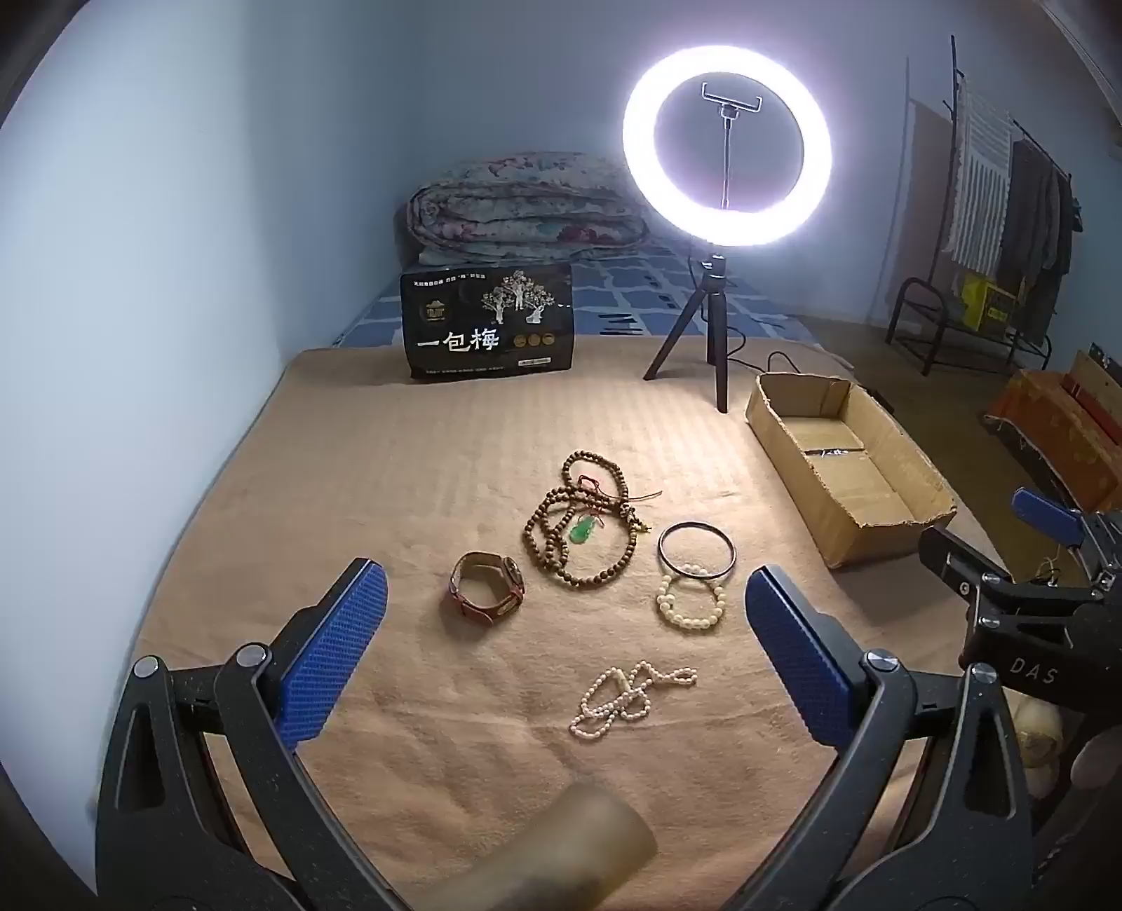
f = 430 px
Locate the green pendant with one point.

(x=582, y=525)

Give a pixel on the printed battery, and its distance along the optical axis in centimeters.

I don't see the printed battery anywhere in the frame.

Give a pixel on the folded quilt, and its distance along the optical axis in centimeters.

(x=523, y=210), 110 centimetres

Do you have the black printed bag in sight? Yes or no?

yes

At which pixel can you see the open cardboard box, and how far away, in centimeters?

(x=846, y=462), 45 centimetres

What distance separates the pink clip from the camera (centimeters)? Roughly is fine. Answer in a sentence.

I can't spot any pink clip.

